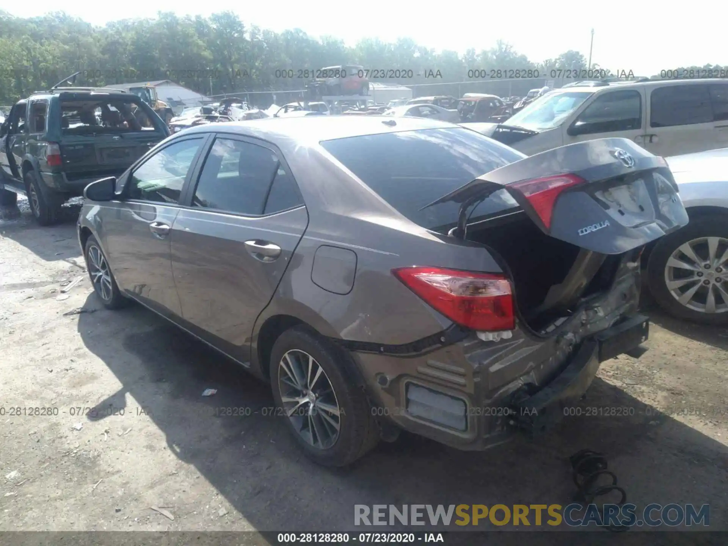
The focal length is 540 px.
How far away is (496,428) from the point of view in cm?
217

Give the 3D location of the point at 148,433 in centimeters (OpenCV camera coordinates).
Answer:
(-130, 97, 324)

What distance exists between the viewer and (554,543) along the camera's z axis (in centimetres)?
232

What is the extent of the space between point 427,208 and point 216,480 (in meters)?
1.77

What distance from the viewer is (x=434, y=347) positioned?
2129 mm

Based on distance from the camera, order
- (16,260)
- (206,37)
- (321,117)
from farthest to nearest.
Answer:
1. (206,37)
2. (16,260)
3. (321,117)

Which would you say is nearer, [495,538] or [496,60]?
[495,538]

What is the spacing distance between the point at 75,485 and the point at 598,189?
9.61 feet

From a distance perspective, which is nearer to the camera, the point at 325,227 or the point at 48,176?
the point at 325,227

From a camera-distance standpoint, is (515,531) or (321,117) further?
(321,117)

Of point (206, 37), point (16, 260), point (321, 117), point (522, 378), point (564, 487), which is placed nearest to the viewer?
point (522, 378)

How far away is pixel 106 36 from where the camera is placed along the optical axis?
2424 inches

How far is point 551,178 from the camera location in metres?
2.04

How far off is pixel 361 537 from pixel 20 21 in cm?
9084

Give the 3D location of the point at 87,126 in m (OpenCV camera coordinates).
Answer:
(-4.37, -2.31, 8.51)

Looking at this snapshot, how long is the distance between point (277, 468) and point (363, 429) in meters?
0.64

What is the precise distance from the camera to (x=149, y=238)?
3803 millimetres

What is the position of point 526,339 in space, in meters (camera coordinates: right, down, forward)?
(0.67, 0.28, 2.23)

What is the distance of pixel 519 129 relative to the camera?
742 centimetres

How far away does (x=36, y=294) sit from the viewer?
5785mm

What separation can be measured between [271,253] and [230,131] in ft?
3.47

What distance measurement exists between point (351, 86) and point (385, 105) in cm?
212

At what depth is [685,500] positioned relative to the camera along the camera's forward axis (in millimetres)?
2510
